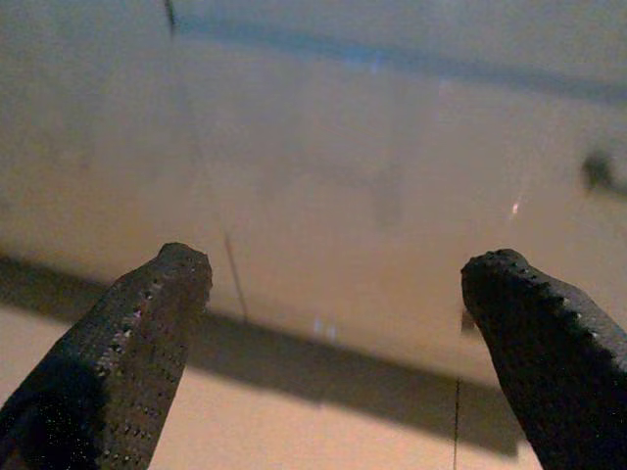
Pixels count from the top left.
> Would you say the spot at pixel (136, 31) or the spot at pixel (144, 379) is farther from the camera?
The spot at pixel (136, 31) is deeper.
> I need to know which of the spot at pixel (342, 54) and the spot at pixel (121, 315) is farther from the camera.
The spot at pixel (342, 54) is the more distant one.
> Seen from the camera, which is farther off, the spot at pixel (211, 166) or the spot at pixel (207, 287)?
The more distant is the spot at pixel (211, 166).
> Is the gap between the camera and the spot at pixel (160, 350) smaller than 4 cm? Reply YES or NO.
NO
